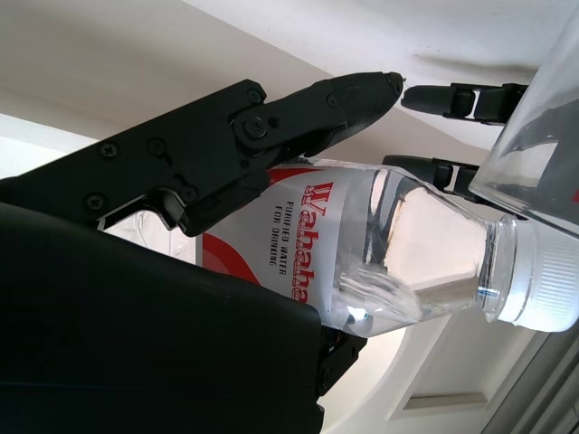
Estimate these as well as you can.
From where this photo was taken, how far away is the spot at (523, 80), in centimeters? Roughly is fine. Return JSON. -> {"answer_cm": 25}
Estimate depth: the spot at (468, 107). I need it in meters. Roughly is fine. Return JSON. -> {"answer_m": 0.27}
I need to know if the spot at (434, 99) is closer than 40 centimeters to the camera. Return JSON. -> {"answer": true}
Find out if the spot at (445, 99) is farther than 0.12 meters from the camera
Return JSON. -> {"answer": true}
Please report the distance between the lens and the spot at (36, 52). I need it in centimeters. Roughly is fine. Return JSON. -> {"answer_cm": 53}
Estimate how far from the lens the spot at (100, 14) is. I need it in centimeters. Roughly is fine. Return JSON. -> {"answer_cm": 52}
